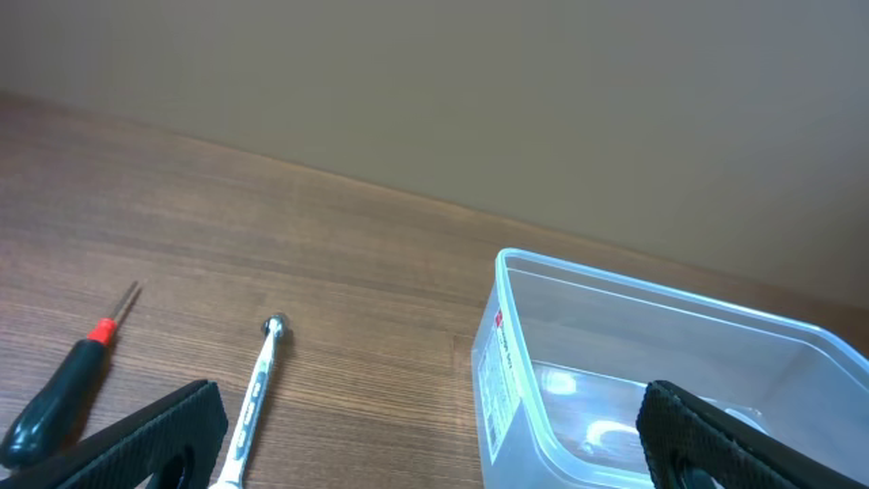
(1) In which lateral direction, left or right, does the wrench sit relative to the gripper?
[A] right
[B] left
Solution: [B]
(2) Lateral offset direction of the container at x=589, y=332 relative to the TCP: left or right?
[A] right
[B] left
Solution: [A]
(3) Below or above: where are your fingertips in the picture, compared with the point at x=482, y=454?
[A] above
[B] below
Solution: [A]
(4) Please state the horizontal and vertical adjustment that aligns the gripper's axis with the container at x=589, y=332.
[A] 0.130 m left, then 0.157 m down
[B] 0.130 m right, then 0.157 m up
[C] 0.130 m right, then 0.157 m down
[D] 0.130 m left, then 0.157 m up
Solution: [C]
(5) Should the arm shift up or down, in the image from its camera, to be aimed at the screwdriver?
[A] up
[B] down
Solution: [B]
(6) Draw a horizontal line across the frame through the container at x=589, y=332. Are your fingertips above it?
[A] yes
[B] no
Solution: [B]
